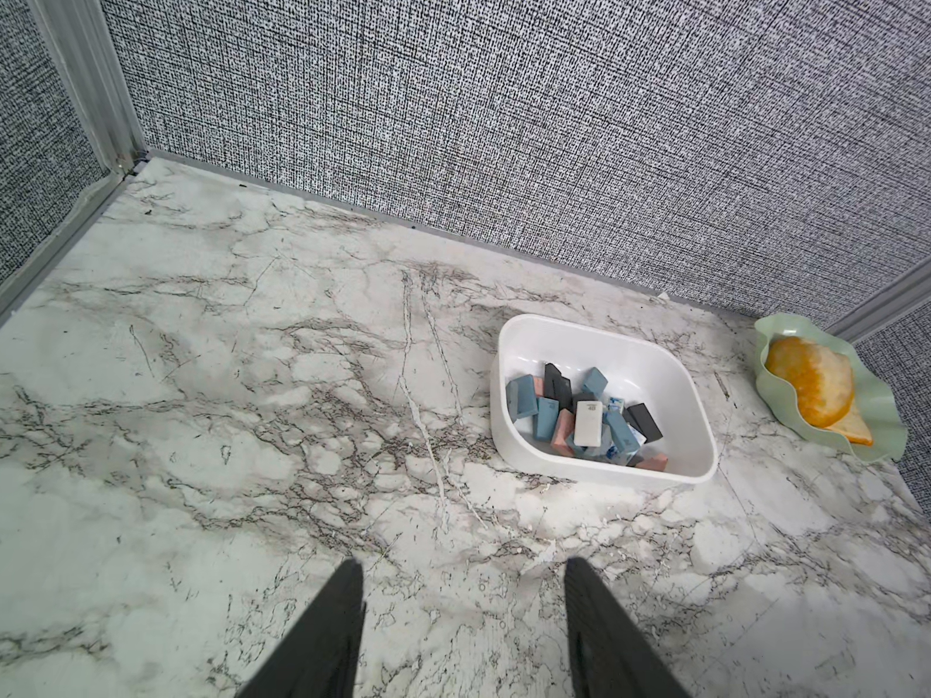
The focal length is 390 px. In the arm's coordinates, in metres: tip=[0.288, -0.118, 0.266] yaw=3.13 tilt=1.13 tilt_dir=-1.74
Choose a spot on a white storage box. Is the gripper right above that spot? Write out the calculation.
White storage box: at (583, 343)
Spot straight below the gripper: (353, 636)
Gap right in the picture: about 0.224 m
Gap up in the picture: about 0.272 m
Picture right, in the arm's axes = (cos(yaw), sin(yaw)) = (cos(3.13), sin(3.13)) = (-1.000, 0.012)
Picture up, in the arm's axes = (-sin(yaw), cos(yaw)) = (-0.012, -1.000)
Move = gap right * picture right + gap up * picture up = 0.224 * (-1.000, 0.012) + 0.272 * (-0.012, -1.000) = (-0.227, -0.269) m
New position = tip + move = (0.288, -0.118) + (-0.227, -0.269) = (0.061, -0.387) m
Distance to move = sqrt((-0.227)^2 + (-0.269)^2) = 0.352 m
Lined up (within 0.02 m)? 0.352 >= 0.02, so no
